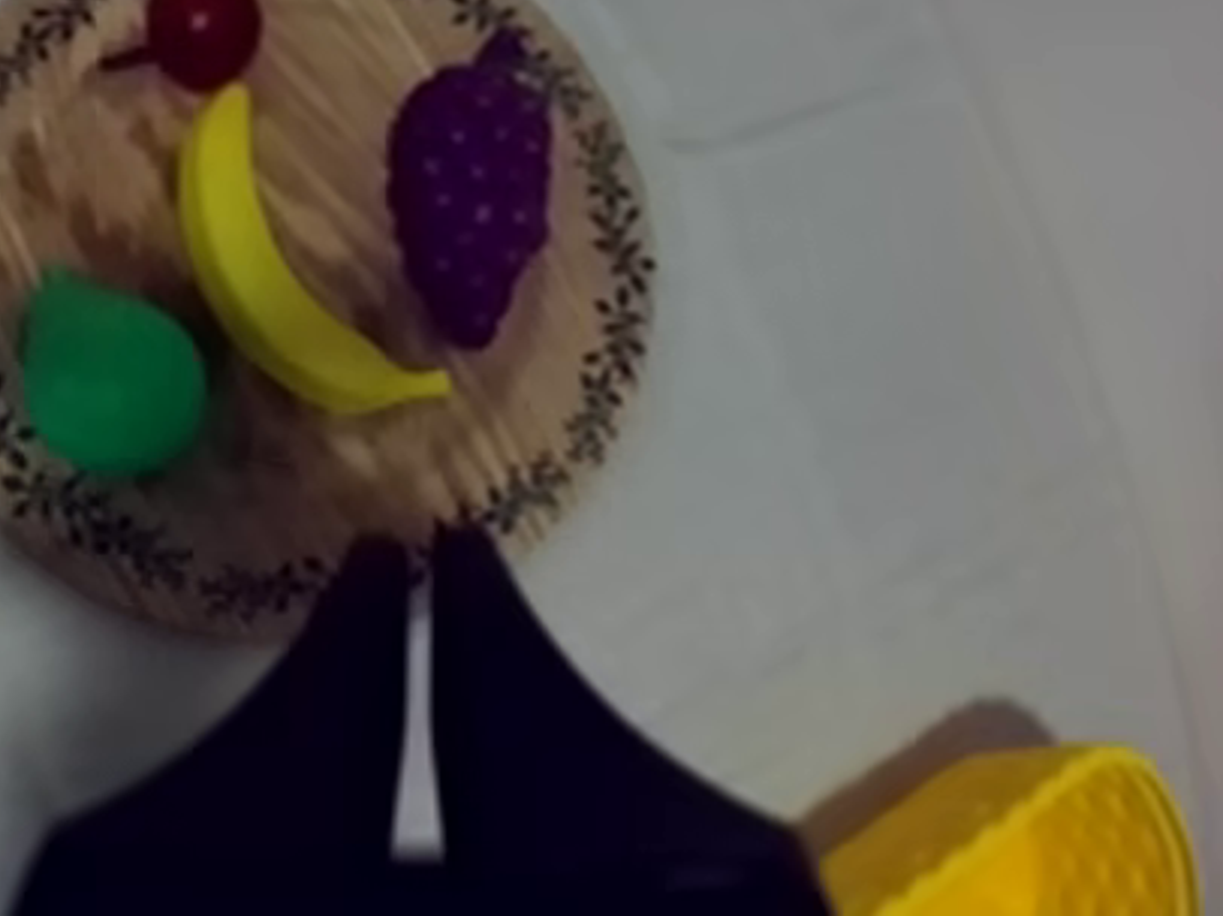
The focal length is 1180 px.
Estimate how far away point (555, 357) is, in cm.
46.8
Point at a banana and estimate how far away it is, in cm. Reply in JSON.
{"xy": [266, 266], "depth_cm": 42.0}
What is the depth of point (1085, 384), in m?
0.552
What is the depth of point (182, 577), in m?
0.415
